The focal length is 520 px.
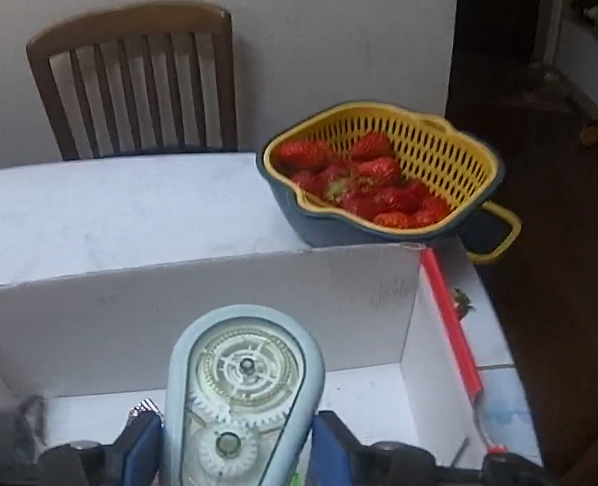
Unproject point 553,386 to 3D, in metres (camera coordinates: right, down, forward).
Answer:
(0.659, 0.345, 1.200)

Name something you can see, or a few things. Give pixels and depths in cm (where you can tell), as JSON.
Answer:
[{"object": "pale blue correction tape dispenser", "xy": [241, 419], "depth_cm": 13.8}, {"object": "box", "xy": [181, 313]}]

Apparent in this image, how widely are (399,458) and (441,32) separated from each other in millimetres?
1261

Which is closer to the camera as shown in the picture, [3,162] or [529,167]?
[3,162]

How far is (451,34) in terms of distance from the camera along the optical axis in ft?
3.873

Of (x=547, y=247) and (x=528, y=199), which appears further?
(x=528, y=199)

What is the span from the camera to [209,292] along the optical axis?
292mm

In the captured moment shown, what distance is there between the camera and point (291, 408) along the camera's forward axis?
140mm

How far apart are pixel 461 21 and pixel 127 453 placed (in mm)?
2967

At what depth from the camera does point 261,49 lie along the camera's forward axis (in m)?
1.179

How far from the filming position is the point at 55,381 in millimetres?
320

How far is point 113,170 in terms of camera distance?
0.560m

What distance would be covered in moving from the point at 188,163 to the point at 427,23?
2.818ft

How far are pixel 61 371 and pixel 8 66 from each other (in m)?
1.106

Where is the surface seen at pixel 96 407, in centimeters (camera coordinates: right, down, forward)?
(-13.7, 11.1, 32.9)

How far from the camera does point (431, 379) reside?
0.288 meters

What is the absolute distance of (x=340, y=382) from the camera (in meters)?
0.346

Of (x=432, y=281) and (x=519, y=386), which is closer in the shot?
(x=432, y=281)
